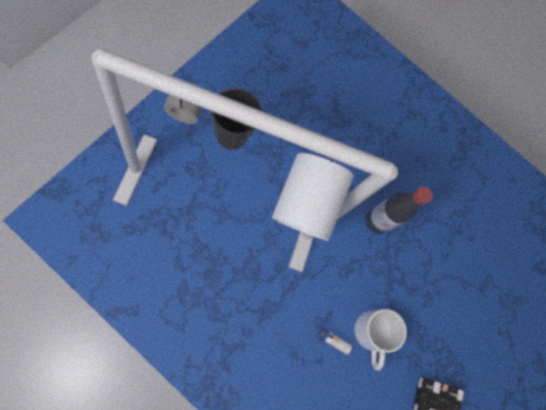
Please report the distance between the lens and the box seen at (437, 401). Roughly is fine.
~102 centimeters
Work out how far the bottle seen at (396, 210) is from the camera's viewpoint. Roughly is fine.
~97 centimeters
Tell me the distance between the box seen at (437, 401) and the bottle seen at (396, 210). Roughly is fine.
~40 centimeters
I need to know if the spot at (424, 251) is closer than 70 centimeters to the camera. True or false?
False
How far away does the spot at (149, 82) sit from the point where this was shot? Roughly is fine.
~61 centimeters
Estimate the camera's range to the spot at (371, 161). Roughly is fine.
~63 centimeters
